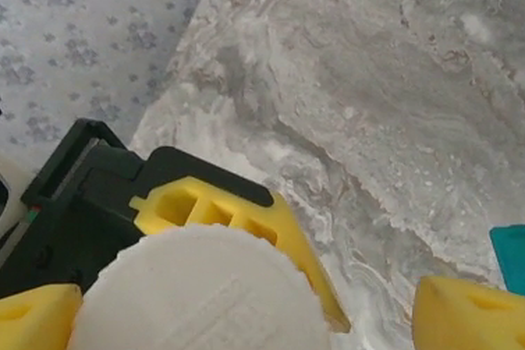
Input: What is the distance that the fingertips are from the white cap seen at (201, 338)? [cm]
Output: approximately 1.2 centimeters
